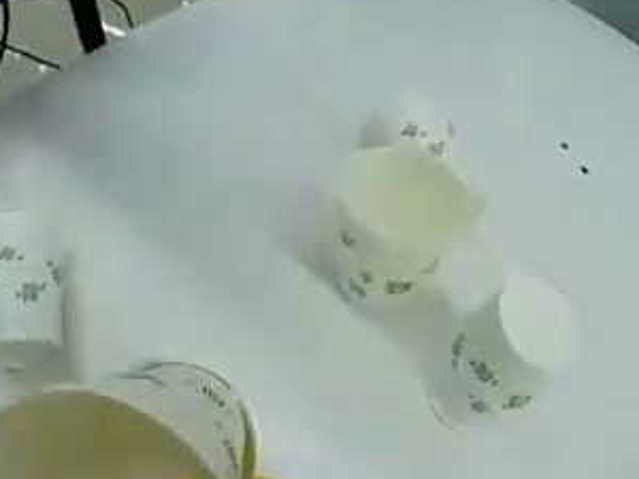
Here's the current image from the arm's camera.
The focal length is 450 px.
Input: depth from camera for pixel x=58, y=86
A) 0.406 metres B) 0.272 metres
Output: A
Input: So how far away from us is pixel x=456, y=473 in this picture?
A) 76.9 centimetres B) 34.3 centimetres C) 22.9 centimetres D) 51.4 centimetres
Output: C
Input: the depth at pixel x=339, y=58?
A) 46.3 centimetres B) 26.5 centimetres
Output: A
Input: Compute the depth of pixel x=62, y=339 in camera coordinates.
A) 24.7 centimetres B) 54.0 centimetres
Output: A
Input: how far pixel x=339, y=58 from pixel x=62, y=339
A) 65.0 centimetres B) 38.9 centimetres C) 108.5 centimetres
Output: B
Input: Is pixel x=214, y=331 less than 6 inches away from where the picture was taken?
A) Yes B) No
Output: B
